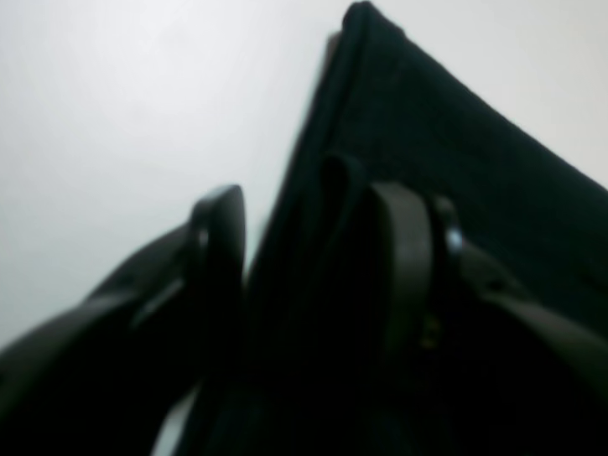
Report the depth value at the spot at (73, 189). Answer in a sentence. I'd estimate 14.0 cm.
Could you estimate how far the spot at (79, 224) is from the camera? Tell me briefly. Roughly 14.0 cm from the viewpoint.
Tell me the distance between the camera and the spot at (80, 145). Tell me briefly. 14.2 cm.
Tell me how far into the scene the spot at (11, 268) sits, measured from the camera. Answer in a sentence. It's 13.2 cm away.
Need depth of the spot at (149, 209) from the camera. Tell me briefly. Around 14.7 cm.
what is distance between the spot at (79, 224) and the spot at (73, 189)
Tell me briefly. Just about 1.1 cm.
